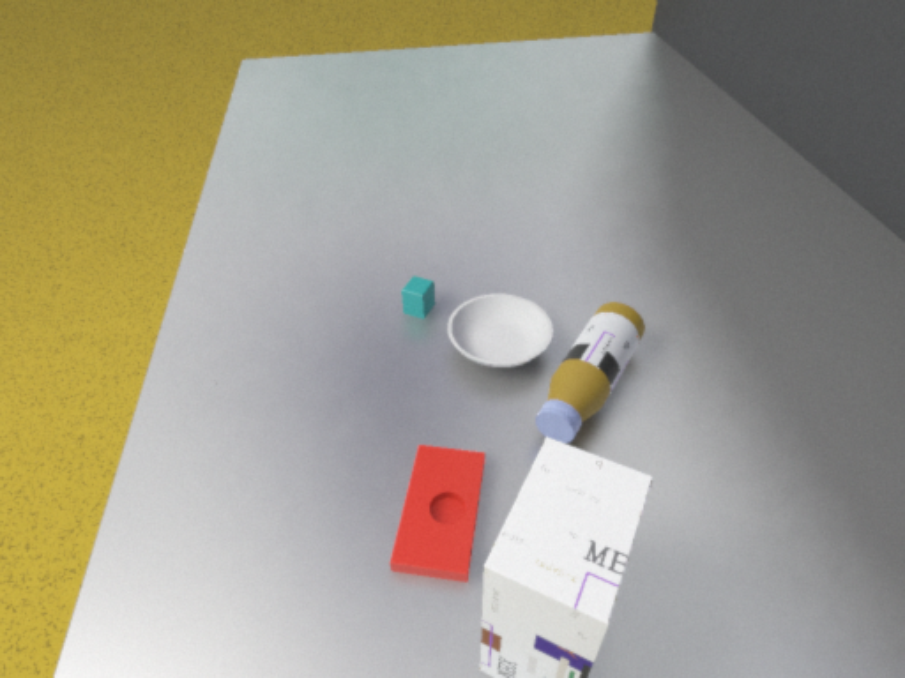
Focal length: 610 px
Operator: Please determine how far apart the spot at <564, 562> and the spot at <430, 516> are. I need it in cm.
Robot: 16
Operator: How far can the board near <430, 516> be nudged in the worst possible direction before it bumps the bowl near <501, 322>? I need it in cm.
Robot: 8
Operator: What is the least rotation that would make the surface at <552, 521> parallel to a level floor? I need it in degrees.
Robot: 0
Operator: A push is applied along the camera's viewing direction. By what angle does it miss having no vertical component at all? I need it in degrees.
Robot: 43
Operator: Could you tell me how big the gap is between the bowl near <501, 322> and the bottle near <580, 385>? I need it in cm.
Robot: 2
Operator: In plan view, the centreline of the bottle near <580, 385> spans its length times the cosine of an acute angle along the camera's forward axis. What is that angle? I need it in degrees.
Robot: 33
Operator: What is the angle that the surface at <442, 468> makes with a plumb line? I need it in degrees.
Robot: 90
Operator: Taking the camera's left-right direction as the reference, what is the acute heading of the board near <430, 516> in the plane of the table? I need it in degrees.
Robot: 81
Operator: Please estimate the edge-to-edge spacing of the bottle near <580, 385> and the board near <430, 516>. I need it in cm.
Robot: 4
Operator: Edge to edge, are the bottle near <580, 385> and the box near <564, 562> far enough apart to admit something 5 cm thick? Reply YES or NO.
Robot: YES
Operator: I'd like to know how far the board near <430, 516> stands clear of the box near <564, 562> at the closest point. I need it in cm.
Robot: 3
